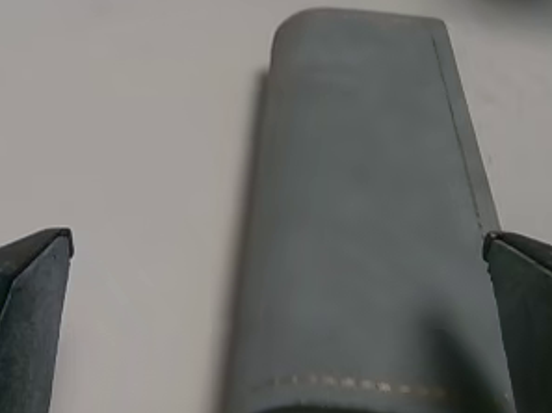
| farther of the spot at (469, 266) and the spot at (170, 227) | The spot at (170, 227). |
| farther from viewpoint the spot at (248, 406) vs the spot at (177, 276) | The spot at (177, 276). |
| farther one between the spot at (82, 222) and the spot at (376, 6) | The spot at (376, 6). |
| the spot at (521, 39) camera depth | 30 centimeters. |
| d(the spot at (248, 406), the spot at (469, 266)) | 6 centimeters. |
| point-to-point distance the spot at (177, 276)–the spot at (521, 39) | 19 centimeters. |
